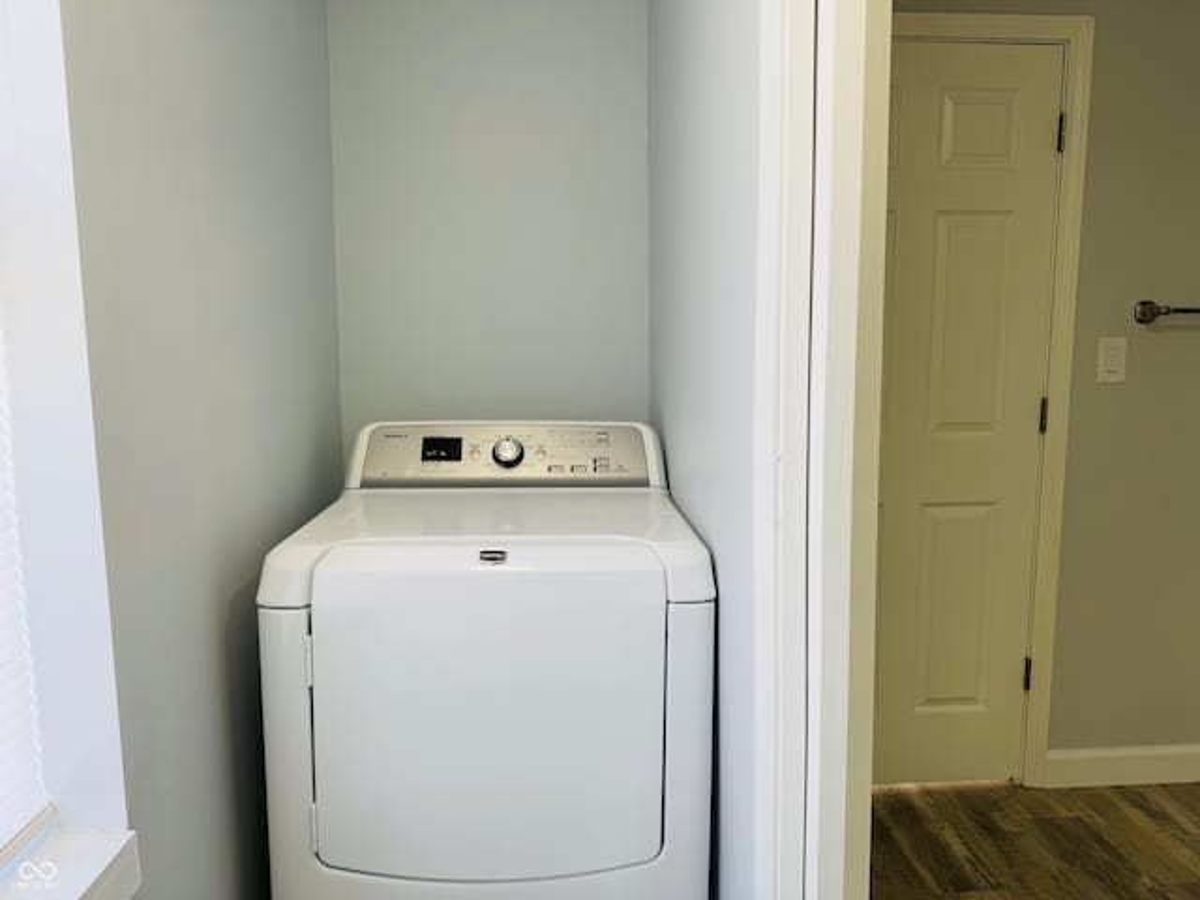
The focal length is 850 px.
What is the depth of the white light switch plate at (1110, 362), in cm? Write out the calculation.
Opposite edges: (1113, 336), (1110, 383)
Real size ≈ 12.7 cm
Size in pixels = √((1113 - 1110)² + (383 - 336)²) = 47 px
Distance from the camera = focal length · real size / size in pixels = 850 · 12.7 / 47 = 229.7 cm
